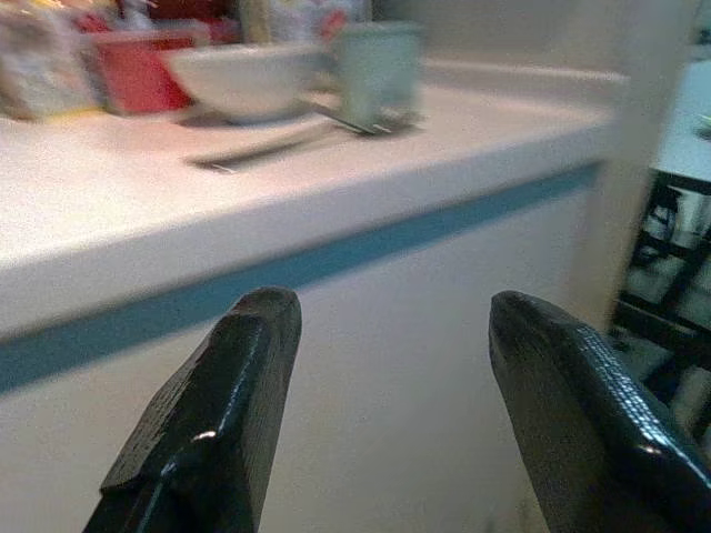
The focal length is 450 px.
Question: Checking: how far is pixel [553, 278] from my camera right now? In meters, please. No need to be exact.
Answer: Maybe 0.49 m.

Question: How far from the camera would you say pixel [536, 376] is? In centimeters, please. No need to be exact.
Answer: The depth is 8 cm.

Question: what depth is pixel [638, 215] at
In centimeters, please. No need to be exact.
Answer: That's 52 cm.

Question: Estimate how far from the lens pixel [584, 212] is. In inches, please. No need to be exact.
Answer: It's about 18 in away.

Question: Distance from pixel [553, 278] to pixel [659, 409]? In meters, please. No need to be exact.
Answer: Looks like 0.46 m.

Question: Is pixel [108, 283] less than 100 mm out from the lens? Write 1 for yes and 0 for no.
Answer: 0

